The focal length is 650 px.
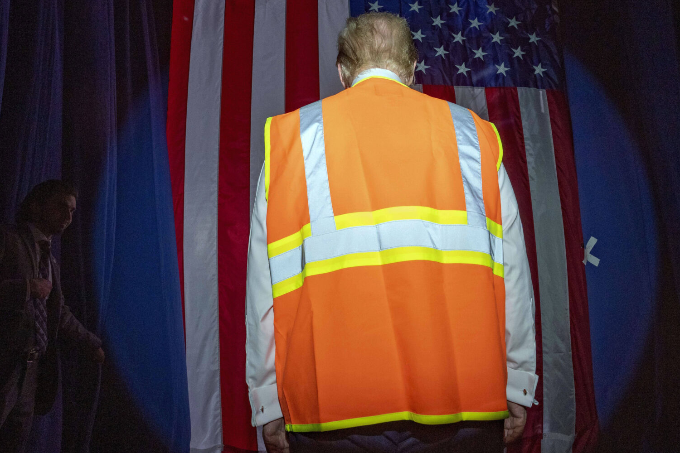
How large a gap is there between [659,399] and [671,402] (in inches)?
2.0

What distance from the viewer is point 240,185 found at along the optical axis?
10.5ft

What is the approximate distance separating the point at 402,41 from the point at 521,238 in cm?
49

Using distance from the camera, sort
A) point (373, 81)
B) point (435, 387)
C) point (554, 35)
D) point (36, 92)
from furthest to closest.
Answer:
point (554, 35)
point (36, 92)
point (373, 81)
point (435, 387)

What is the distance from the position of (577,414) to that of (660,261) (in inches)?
35.3

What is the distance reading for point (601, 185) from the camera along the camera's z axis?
3146mm

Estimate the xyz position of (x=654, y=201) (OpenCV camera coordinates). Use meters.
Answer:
(1.38, -0.11, 2.76)

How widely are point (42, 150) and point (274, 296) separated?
1380mm

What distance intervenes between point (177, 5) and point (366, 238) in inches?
102

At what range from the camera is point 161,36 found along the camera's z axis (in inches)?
126

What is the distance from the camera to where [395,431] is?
1.11 meters

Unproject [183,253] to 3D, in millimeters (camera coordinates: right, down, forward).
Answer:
(-741, 126, 3138)

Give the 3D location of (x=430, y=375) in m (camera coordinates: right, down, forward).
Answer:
(0.16, 0.25, 1.11)

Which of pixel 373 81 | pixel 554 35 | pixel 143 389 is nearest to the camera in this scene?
pixel 373 81

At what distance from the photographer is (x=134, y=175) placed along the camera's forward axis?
2.81m

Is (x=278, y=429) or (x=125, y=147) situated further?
(x=125, y=147)

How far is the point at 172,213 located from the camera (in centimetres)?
298

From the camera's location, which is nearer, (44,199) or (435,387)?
(435,387)

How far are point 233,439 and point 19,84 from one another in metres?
1.84

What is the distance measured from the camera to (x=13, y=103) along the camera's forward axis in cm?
206

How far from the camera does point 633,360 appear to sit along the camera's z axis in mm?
3072

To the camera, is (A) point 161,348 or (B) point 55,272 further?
(A) point 161,348

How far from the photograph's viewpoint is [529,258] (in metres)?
3.19
